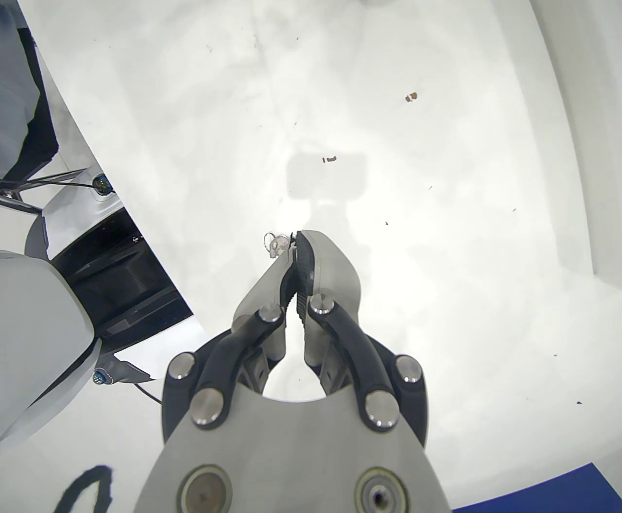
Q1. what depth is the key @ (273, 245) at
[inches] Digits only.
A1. 9.3

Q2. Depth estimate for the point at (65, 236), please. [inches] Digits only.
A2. 21.5

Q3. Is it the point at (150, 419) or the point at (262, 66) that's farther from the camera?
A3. point at (150, 419)

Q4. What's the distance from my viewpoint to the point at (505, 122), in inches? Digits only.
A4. 7.2

